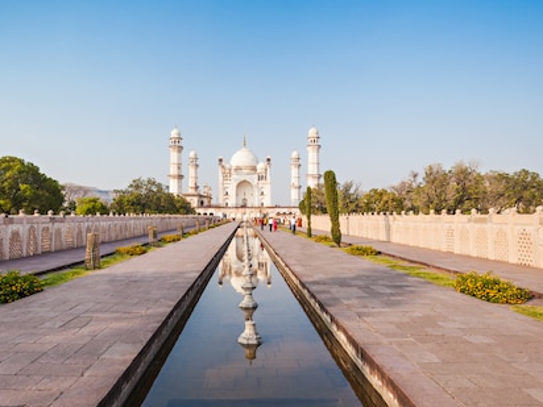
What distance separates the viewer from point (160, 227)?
36.3 metres

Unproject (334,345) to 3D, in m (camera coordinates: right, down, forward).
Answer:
(0.77, 1.78, 5.45)

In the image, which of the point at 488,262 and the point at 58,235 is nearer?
the point at 488,262

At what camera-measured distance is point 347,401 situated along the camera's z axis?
3876mm

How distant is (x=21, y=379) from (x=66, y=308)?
2.88 metres

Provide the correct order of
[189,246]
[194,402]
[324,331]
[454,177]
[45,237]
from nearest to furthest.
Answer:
[194,402], [324,331], [45,237], [189,246], [454,177]

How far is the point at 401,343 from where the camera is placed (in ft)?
15.1

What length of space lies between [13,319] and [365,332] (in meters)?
4.46

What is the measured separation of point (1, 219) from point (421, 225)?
1638 cm

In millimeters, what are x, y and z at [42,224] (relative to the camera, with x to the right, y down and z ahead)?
(-8335, 777, 15346)

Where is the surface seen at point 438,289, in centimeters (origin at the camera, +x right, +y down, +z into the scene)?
(306, 159, 823)

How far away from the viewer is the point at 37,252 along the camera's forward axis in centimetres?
1484

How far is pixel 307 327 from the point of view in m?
6.46

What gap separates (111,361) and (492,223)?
43.4 feet

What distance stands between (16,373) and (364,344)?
3251mm

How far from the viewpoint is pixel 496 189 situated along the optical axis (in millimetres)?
40765

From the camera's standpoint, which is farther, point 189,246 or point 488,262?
point 189,246

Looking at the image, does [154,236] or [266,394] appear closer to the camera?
[266,394]

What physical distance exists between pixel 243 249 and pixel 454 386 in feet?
57.2

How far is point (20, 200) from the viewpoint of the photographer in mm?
40061

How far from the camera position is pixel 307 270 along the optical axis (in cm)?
1088

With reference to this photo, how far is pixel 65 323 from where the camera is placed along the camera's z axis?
527 cm

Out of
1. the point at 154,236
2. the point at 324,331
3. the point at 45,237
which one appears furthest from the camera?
the point at 154,236
